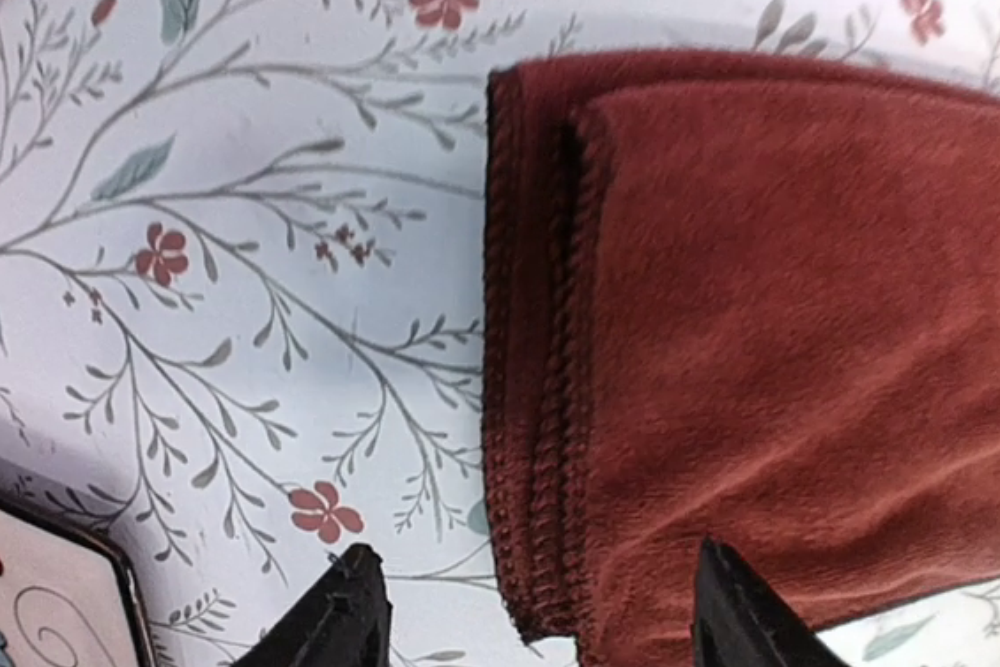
**Question:** Where should a text box go to avoid covering the flowered table cover located at <238, 48>, left or right?
(A) right
(B) left
**Answer:** A

**Question:** Of the two upright gridlines in a rule-of-thirds overlay, which one, right or left, is more distant from the flowered table cover located at <238, 48>?
(A) right
(B) left
**Answer:** A

